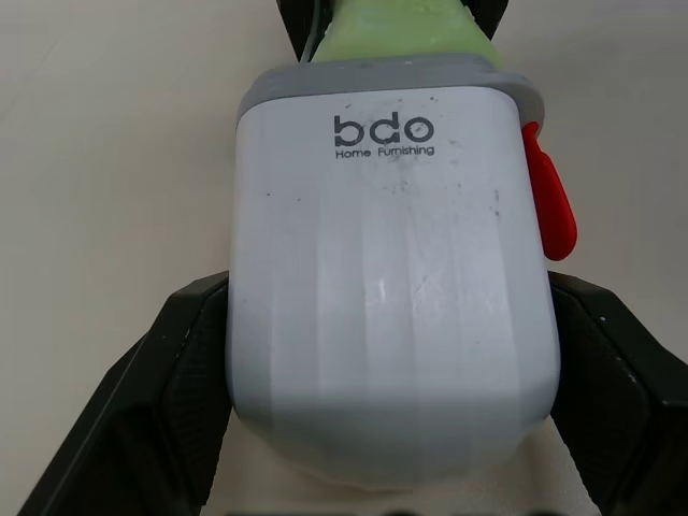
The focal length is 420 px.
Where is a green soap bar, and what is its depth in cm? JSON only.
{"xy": [369, 27], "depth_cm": 9.7}
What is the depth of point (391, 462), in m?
0.067
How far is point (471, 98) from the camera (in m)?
0.083
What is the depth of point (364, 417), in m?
0.066
